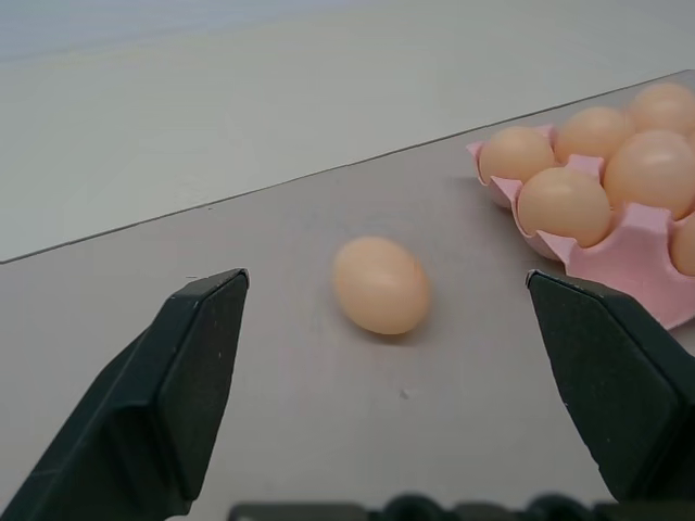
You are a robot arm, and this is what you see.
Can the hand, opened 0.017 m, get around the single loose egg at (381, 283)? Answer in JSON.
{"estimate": false}
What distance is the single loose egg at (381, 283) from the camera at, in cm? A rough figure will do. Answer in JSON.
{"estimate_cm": 18}
